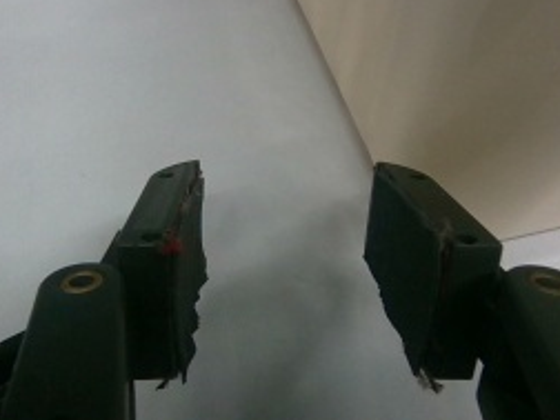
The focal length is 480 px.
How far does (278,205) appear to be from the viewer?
0.140 m

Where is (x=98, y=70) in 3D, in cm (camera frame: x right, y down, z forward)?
(-6.3, -4.9, 16.1)

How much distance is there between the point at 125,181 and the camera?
140 millimetres

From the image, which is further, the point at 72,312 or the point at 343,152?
the point at 343,152

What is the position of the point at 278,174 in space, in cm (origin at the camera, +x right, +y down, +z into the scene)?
(-0.1, -1.1, 14.5)

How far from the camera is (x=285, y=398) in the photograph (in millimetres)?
116

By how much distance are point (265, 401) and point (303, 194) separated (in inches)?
2.26

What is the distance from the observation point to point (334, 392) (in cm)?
11.7

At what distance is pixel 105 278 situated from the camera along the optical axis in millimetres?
70

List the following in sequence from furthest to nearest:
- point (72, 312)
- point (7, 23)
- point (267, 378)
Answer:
point (7, 23) → point (267, 378) → point (72, 312)

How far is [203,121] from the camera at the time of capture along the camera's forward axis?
5.99 inches

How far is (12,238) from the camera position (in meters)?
0.129

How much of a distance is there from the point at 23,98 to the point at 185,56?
0.057 metres

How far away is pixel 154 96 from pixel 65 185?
0.137 feet

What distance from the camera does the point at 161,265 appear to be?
7.3cm

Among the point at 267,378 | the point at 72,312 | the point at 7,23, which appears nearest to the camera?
the point at 72,312

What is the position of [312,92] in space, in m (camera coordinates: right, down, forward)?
(0.011, -0.040, 0.161)

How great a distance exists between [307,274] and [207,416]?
0.142ft

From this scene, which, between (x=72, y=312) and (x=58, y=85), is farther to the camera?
(x=58, y=85)

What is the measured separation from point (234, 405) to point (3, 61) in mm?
140

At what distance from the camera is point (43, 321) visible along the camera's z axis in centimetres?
6.1
